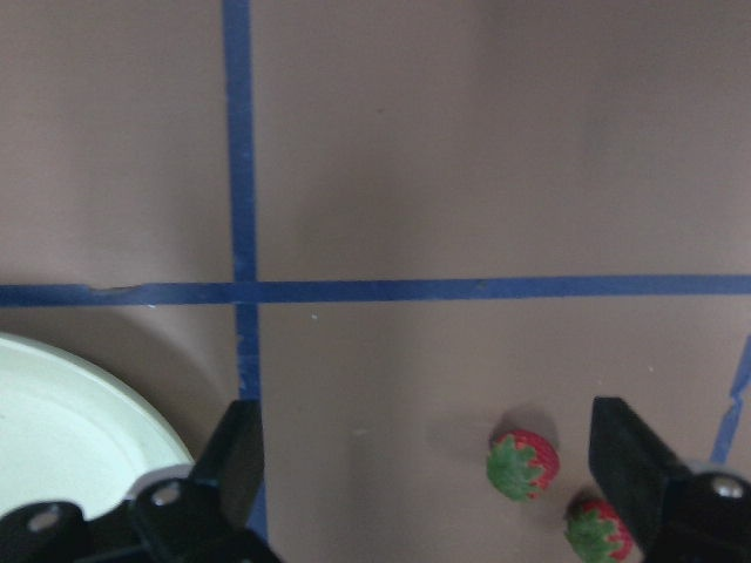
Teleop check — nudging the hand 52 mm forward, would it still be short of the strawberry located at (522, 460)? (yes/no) yes
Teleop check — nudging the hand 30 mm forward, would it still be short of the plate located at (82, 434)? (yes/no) yes
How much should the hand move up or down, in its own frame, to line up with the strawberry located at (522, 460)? 5.8 cm down
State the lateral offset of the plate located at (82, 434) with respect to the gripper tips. 14.4 cm to the left
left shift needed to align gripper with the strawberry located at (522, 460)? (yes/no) no
